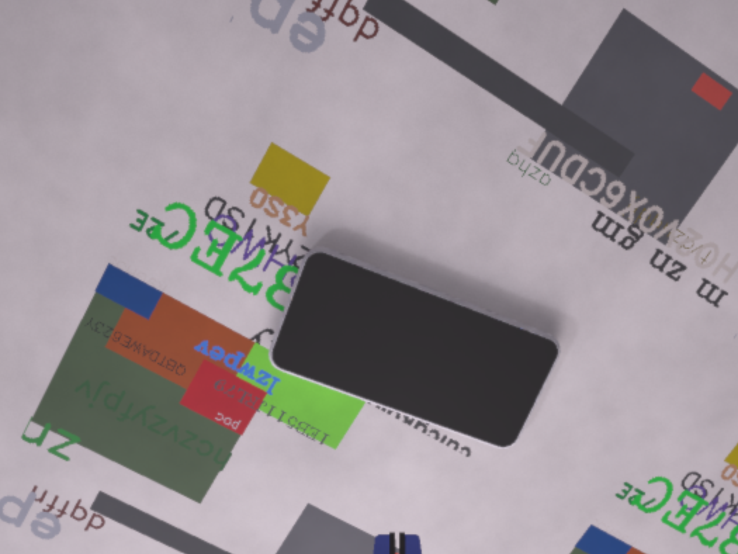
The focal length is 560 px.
the phone near (412, 349)–the surface at (191, 305) distance: 4.9 inches
the phone near (412, 349) depth value: 12.1 inches
distance between the surface at (85, 270) and the surface at (447, 303): 7.8 inches
camera range to the surface at (704, 407): 12.7 inches
